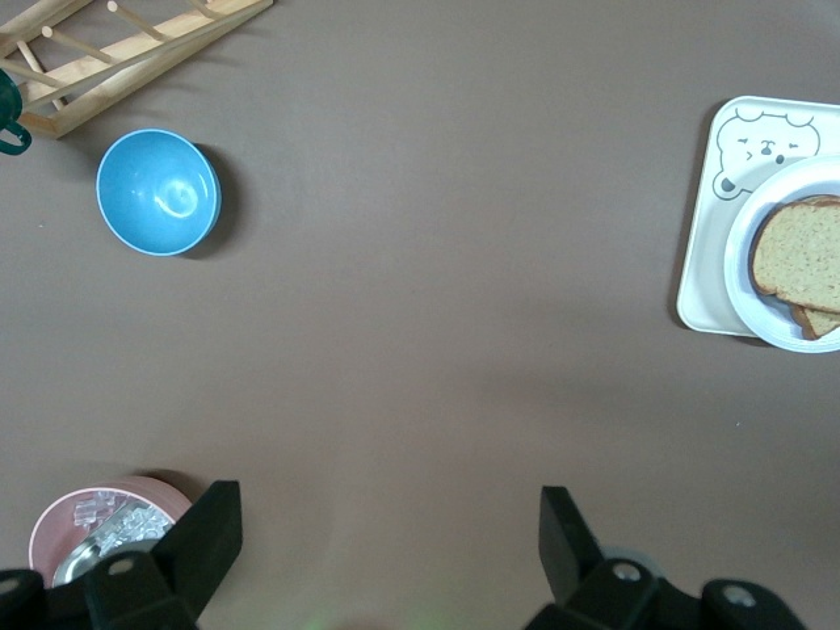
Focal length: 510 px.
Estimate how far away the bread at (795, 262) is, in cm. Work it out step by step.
Actual size ≈ 10.9 cm
Edges: (795, 201), (795, 303)
Apparent size = 303 - 201 = 102 px
Depth = focal length * actual size / apparent size = 510 * 10.9 / 102 = 54.5 cm
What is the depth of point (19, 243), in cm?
62.0
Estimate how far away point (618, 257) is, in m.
0.60
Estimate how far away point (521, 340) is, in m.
0.62
